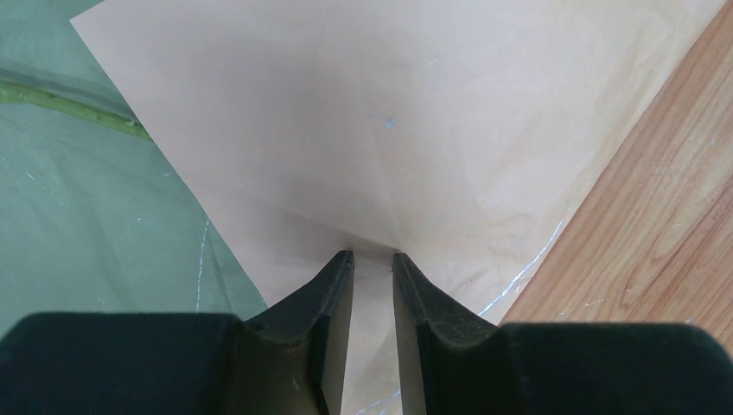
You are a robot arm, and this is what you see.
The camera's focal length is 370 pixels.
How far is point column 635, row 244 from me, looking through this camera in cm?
Estimated at 15.9 centimetres.

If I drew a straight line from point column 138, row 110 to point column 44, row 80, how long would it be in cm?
3.1 centimetres or so.

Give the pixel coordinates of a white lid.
I can't find the white lid in this picture.

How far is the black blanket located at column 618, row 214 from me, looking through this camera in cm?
I can't see the black blanket here.

